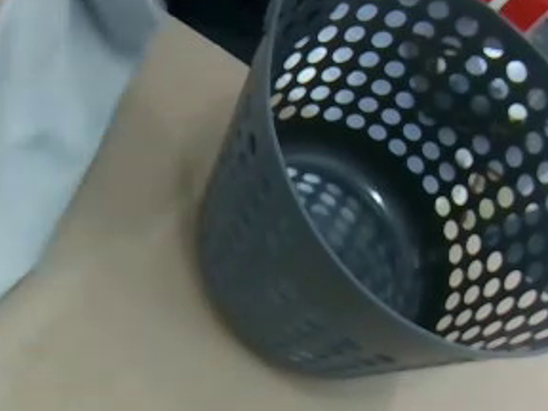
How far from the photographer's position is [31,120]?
0.463 metres

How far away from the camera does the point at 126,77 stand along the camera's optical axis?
1.691ft

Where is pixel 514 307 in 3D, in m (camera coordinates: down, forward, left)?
(0.064, 0.446, -0.164)

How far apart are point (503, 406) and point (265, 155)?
35.7cm

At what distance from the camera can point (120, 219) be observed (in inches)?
19.01

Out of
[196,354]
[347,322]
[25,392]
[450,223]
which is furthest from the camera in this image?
[450,223]

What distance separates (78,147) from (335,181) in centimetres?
20.2

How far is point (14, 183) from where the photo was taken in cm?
45.7

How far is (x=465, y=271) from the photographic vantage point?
51.1 cm

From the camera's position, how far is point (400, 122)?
1.710 feet

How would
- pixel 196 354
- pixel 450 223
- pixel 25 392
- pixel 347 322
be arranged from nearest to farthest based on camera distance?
pixel 347 322
pixel 25 392
pixel 196 354
pixel 450 223

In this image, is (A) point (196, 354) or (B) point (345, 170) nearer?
(A) point (196, 354)

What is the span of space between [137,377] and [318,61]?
0.822ft

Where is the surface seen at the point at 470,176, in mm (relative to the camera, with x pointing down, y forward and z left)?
(-24, 507, -148)

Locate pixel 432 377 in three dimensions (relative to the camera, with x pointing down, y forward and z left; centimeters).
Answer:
(13.3, 53.3, -13.0)

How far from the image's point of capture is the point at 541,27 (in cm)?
234.3

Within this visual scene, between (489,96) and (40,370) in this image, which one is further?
(489,96)

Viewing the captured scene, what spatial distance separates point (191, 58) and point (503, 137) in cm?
25.8

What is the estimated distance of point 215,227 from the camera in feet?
1.403

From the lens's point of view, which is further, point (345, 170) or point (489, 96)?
point (345, 170)

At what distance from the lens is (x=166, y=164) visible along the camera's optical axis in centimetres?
51.6

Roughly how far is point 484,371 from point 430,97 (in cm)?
23.0

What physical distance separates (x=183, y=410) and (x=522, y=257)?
258mm
